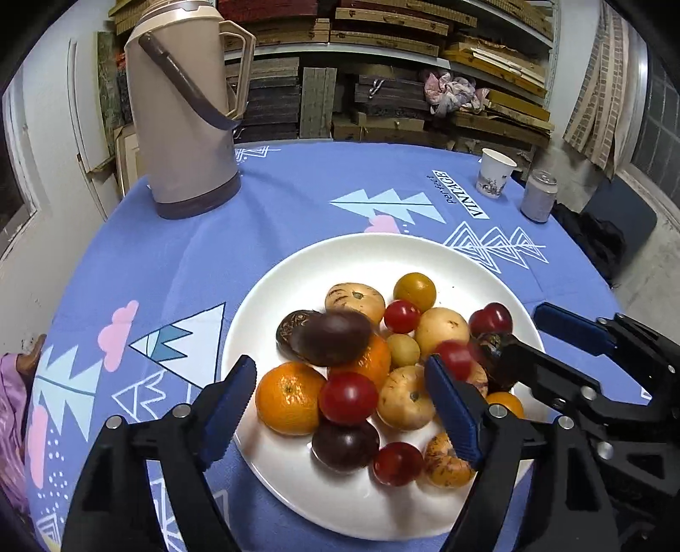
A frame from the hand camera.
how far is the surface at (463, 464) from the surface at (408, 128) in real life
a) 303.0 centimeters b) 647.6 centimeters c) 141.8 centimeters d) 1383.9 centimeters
c
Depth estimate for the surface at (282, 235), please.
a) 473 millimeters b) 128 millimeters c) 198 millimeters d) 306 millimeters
d
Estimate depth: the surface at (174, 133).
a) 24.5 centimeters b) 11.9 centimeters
a
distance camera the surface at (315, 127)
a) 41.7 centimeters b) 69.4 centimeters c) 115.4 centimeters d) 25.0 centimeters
c
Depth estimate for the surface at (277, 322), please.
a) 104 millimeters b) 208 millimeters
b
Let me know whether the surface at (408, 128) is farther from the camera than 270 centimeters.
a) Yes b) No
b
